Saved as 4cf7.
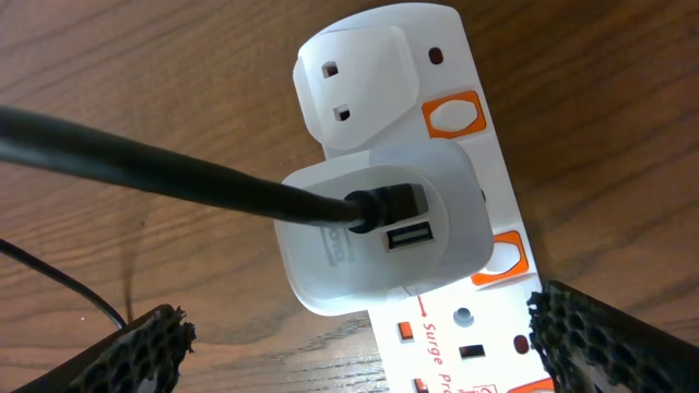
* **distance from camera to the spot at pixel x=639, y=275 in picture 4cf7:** 13 cm
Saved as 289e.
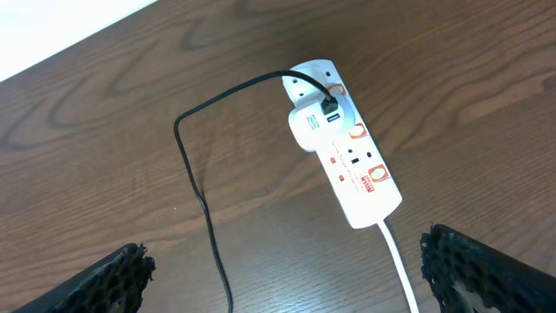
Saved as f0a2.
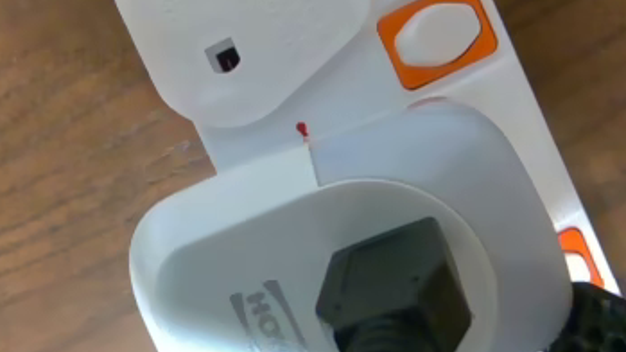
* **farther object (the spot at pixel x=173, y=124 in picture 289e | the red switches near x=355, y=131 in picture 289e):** The spot at pixel x=173, y=124 in picture 289e
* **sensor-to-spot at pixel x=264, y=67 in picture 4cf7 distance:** 18 cm
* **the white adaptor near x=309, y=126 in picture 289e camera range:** 30 cm
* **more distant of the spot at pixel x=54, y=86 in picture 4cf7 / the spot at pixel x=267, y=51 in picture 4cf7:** The spot at pixel x=54, y=86 in picture 4cf7
